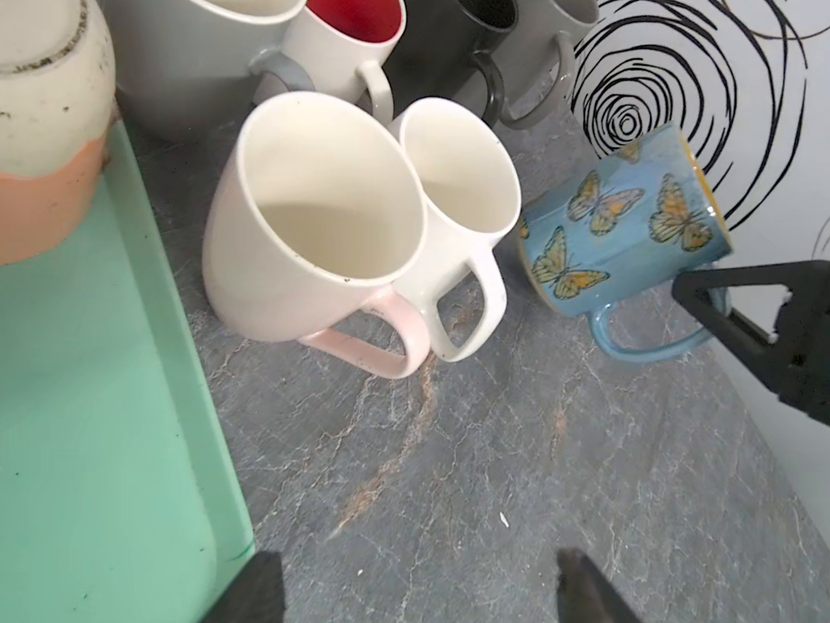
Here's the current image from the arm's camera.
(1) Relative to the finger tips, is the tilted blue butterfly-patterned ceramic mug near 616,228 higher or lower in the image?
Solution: In the image, the tilted blue butterfly-patterned ceramic mug near 616,228 appears higher than the finger tips.
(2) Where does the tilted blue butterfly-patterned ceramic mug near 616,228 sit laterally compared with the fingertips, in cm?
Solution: Should be 11.7 centimetres to the right.
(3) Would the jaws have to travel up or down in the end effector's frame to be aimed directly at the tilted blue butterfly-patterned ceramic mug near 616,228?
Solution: It's down in the gripper's frame.
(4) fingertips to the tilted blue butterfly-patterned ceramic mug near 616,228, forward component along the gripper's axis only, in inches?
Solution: Still 9.0 inches.
